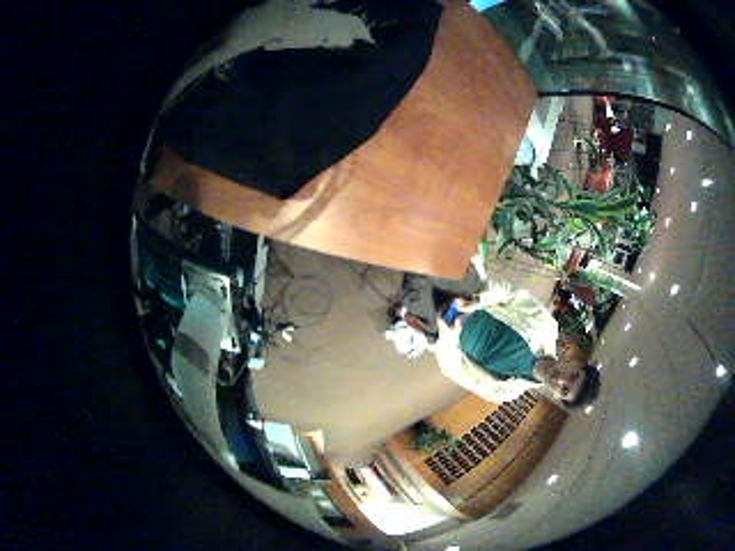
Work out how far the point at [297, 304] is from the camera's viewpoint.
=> 32.9 in
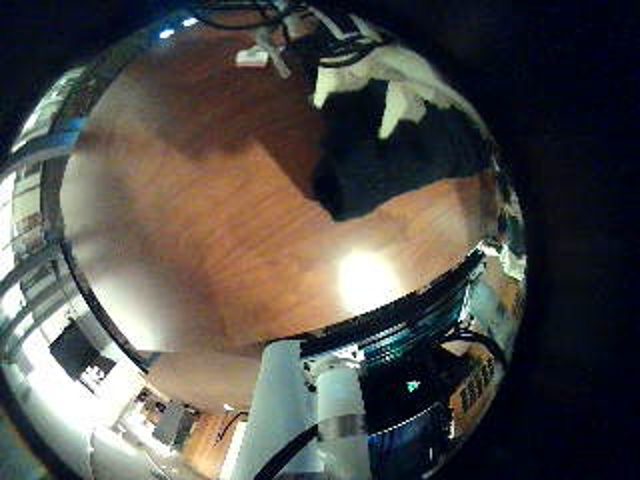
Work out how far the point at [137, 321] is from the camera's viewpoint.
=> 10.4 in
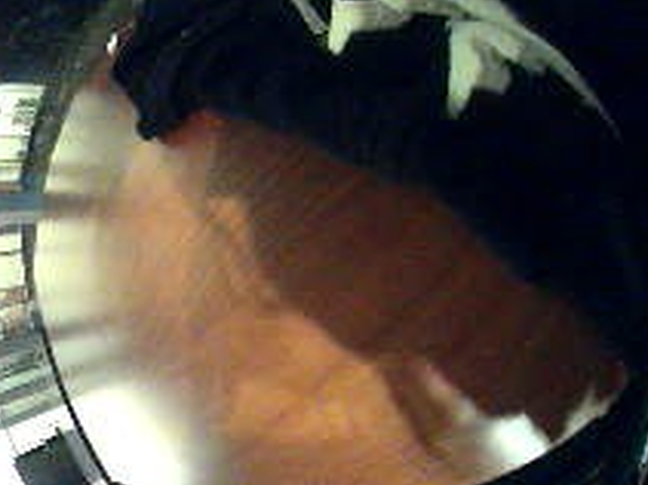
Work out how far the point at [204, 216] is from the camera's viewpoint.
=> 4.1 in
